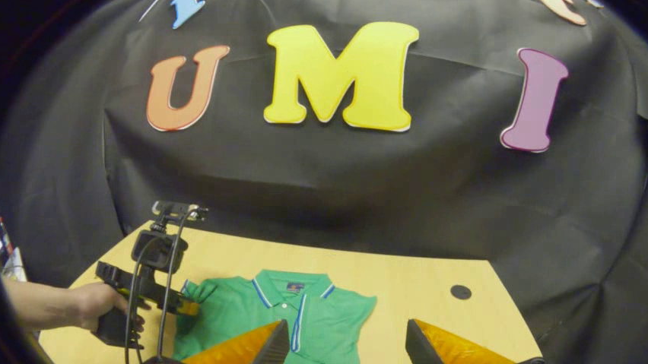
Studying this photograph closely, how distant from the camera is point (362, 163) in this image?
1.716ft

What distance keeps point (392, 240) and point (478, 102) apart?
41.1cm

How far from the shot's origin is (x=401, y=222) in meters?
0.55

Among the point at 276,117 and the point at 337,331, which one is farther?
the point at 276,117

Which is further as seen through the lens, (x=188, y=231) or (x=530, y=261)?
(x=188, y=231)

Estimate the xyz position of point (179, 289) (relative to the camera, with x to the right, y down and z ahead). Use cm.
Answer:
(-29.9, 22.3, 39.6)

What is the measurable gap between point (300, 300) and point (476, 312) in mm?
336

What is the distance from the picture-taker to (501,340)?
0.26m

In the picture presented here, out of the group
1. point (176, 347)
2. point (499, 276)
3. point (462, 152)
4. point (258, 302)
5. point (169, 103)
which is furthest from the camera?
point (169, 103)

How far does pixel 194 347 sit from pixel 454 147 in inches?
24.38

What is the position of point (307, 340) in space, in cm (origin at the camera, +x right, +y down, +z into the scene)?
(-2.9, 26.0, 29.9)

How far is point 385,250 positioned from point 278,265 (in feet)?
0.89

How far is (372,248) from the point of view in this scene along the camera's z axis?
0.60m

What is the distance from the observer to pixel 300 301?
38.5 centimetres

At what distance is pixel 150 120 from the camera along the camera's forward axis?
62.6cm

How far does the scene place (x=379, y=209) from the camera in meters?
0.56

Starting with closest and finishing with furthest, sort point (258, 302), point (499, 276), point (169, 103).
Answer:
point (258, 302), point (499, 276), point (169, 103)

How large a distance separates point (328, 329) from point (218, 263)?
309 mm

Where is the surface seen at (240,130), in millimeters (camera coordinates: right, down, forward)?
(-200, -151, 579)

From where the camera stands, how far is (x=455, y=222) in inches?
20.41

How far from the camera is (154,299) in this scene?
225 mm

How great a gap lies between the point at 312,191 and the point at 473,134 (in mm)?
377

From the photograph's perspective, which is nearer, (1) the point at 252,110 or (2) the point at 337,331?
(2) the point at 337,331
